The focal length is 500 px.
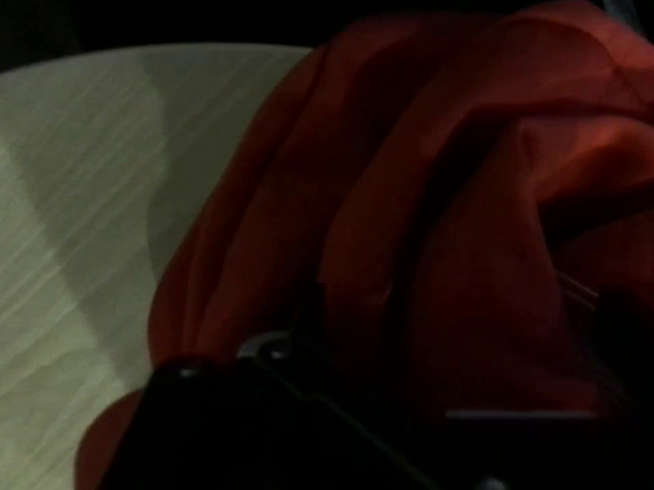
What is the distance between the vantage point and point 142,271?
0.279m

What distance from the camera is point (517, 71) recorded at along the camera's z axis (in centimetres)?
16.4

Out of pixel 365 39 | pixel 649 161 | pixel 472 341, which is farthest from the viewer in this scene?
pixel 365 39

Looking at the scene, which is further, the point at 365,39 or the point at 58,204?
the point at 58,204

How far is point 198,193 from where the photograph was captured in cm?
25.8

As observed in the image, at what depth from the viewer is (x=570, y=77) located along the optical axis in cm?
16.7

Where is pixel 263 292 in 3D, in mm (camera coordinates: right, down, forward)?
(-23, 18, 189)

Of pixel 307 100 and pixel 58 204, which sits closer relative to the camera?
pixel 307 100

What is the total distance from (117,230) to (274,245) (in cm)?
12.3

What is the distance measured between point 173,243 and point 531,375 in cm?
19.5

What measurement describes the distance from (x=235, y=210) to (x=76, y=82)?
11.4 centimetres

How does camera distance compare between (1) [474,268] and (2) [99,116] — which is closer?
(1) [474,268]

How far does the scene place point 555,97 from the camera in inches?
6.56

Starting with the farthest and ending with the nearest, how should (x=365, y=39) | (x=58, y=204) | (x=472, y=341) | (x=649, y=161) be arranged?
(x=58, y=204) > (x=365, y=39) > (x=649, y=161) > (x=472, y=341)

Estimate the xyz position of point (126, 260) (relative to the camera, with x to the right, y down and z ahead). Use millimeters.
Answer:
(-108, 8, 279)

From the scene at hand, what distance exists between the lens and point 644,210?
0.563ft

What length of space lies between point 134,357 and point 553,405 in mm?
238

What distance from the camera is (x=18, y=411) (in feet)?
1.086

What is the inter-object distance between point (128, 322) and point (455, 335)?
206mm

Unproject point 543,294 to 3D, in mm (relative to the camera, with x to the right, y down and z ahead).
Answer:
(63, 14, 142)

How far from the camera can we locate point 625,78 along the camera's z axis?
0.173 m

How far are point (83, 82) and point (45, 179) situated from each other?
0.058 metres

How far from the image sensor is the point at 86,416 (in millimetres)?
319
